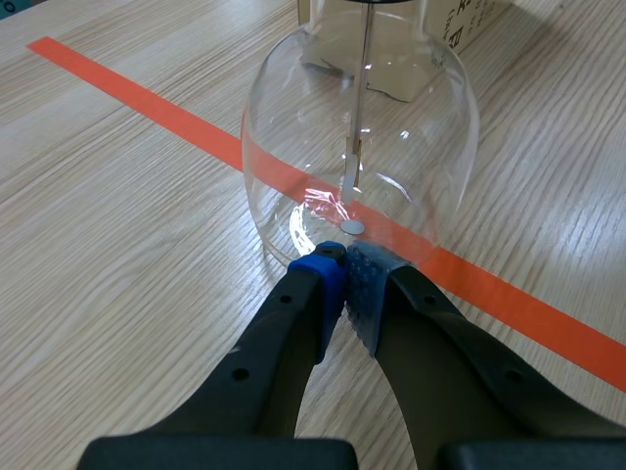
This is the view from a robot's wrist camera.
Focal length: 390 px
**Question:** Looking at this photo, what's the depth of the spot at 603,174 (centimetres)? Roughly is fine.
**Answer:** 21 centimetres

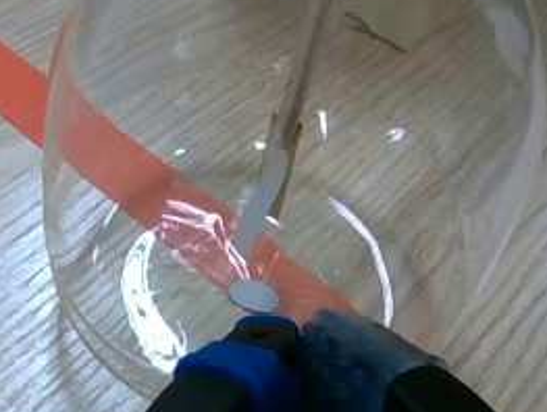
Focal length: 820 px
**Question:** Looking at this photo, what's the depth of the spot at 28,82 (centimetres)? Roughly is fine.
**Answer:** 23 centimetres

